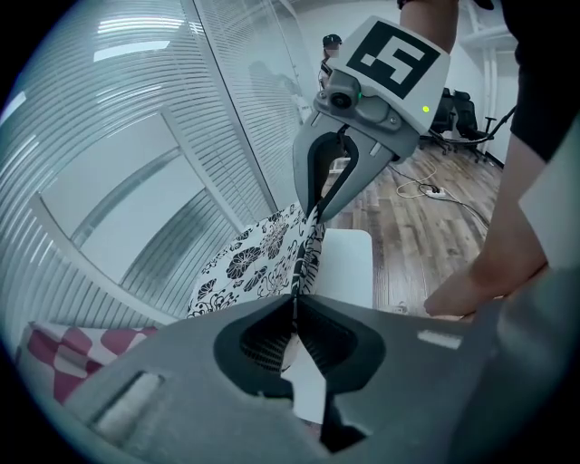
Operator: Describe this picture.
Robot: A wide-angle view from a gripper shows its jaws and a second gripper holding a black-and-white floral cloth in a room with blinds, a wood-look floor and office chairs.
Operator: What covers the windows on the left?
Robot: Horizontal blinds.
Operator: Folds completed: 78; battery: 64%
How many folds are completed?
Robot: 78 folds have been completed.
Operator: How far does the camera sit from pixel (323, 274)? In metres, please.
Robot: 0.266 m.
Operator: So is pixel (183, 140) further from the camera than 0.57 m, would you say? Answer yes or no.
Robot: No.
Operator: Which object lies further away from the lens, pixel (390, 273) or pixel (188, 216)?
Robot: Pixel (390, 273).
